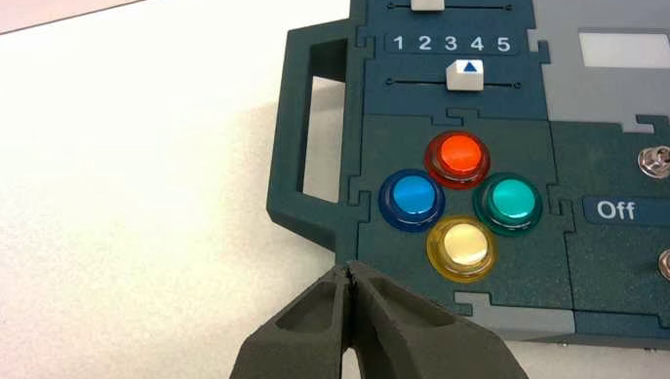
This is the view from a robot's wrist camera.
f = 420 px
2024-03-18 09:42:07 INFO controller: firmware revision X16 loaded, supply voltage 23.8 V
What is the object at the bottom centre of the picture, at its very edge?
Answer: It appears to be the dark, pointed end of the gripper.
Which is more close to camera, the dark handle seen at column 301, row 168 or the yellow button seen at column 461, row 246?
Answer: the yellow button
camera to the point seen at column 662, row 159 distance pls
Answer: 219 mm
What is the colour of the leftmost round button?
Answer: Blue.
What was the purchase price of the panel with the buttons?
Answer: The photo cannot show that.
I'm trying to tell which is farther from the camera, the spot at pixel column 494, row 288 or the spot at pixel column 335, row 333.
Answer: the spot at pixel column 494, row 288
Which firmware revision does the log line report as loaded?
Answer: The log line reports that firmware revision X16 was loaded.
